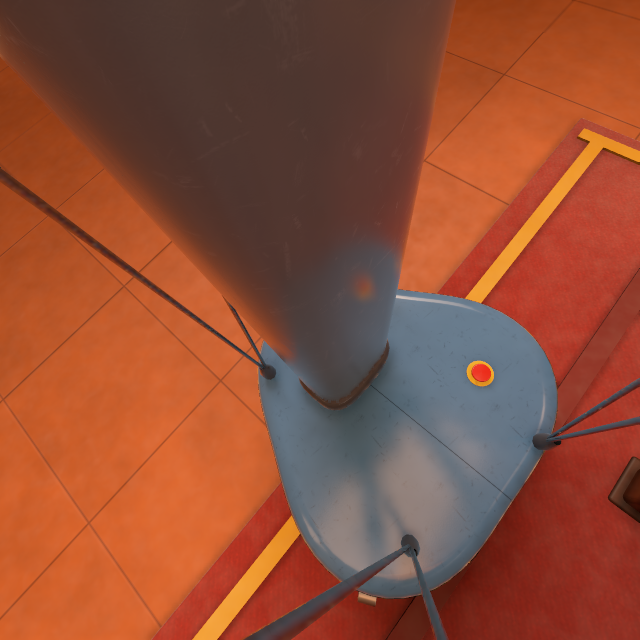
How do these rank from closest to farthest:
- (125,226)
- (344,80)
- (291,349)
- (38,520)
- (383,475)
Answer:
(344,80), (291,349), (383,475), (38,520), (125,226)

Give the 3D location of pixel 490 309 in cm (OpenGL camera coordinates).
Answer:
(33.6, 2.1, -68.1)

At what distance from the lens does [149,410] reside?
0.971 meters

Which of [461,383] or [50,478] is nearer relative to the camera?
[461,383]

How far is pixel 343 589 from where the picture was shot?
0.154m

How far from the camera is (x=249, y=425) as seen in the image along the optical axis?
0.923 metres

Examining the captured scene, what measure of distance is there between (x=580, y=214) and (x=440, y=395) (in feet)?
2.572

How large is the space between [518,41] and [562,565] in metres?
1.676

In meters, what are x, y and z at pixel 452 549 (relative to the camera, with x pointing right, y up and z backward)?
(0.211, -0.365, -0.550)

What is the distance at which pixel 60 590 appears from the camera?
841 mm

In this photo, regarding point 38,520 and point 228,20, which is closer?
point 228,20

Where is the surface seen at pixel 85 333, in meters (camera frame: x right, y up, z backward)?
(-0.735, -0.042, -1.084)

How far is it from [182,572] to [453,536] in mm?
654

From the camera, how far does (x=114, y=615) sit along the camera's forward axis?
80.9 centimetres

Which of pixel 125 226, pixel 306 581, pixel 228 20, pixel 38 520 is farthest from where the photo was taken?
pixel 125 226

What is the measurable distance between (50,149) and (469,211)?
1.631m

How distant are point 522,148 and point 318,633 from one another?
1446 millimetres

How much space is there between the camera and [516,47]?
1.286 metres

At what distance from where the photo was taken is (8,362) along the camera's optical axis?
3.547 ft

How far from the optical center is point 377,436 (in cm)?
62.2

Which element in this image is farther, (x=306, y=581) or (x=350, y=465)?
(x=306, y=581)

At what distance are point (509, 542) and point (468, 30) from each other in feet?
5.669

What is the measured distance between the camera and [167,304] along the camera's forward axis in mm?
1084
